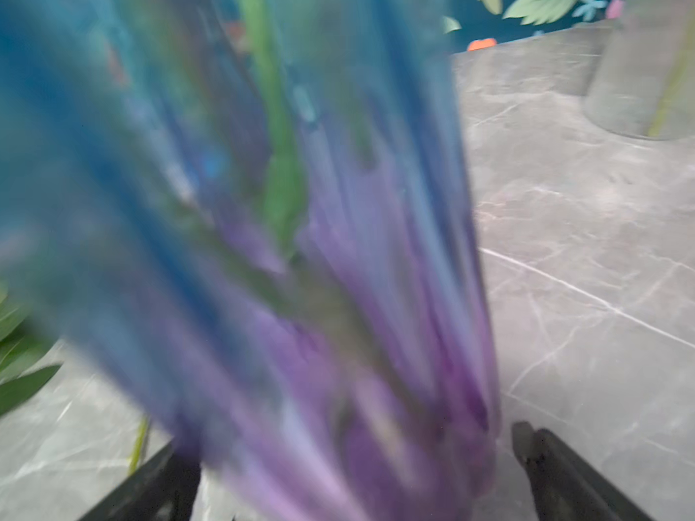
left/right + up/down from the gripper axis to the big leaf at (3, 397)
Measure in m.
left 0.230 m and down 0.086 m
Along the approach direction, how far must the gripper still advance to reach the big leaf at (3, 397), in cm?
9.5 cm
